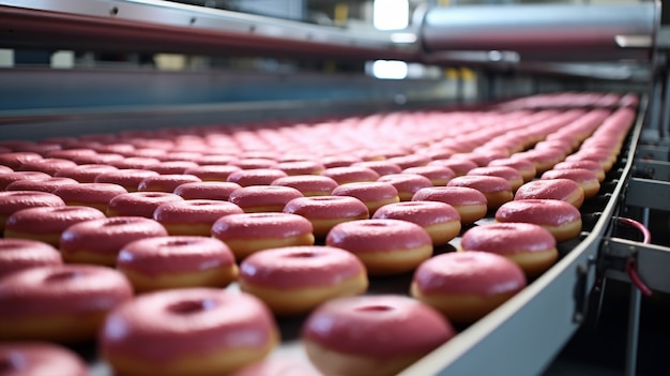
Whats the length of the pink frosting at (185, 325) -> About 9.5 cm
how long the donut at (302, 276) is? -> About 8.5 cm
How far apart are the pink frosting at (185, 325) and the donut at (302, 276) in real space, point to point? -> About 11.4 cm
How long is the donut hole at (191, 306) from one end to the other? -> About 2.7 cm
If I'm looking through this camera, how far away is the pink frosting at (185, 325)? -> About 52.9 cm
